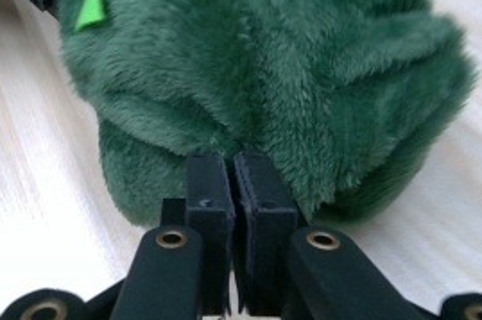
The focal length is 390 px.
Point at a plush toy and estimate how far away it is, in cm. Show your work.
Pixel: (258, 42)
Endpoints: (74, 79), (472, 79)
Span in the image = 472 − 74 = 398 px
True span ≈ 12.2 cm
Depth = focal length × true span / span in the image = 390 × 12.2 / 398 = 12.0 cm
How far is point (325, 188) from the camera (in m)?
0.099
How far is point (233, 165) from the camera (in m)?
0.098
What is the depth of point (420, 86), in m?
0.114
